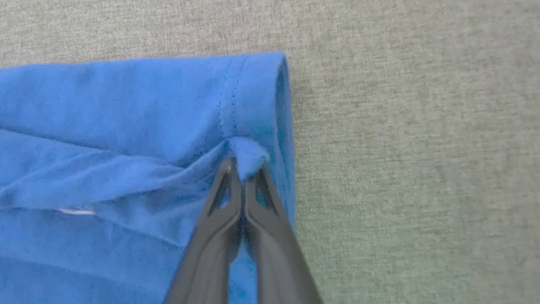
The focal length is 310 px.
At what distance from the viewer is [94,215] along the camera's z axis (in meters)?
0.11

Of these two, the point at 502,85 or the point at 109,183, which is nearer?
the point at 109,183

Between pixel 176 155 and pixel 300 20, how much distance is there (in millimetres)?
71

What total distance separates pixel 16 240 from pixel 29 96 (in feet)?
0.17

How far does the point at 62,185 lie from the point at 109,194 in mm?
17

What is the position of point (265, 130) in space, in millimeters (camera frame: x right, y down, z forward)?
(-2, -7, 99)

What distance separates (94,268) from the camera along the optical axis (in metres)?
0.11

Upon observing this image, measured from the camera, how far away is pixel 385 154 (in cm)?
11.8

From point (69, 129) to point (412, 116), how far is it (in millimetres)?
126

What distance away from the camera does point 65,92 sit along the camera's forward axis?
11.0 centimetres

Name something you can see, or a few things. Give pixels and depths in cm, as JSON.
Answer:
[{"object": "blue hem", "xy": [245, 150], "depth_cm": 9.4}]

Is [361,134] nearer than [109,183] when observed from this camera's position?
No

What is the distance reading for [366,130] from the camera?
119 mm

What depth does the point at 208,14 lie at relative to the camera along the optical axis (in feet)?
0.41

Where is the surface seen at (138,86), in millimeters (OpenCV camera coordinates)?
(-47, -23, 108)

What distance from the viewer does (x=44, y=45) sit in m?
0.13

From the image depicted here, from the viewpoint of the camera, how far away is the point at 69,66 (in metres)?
0.11
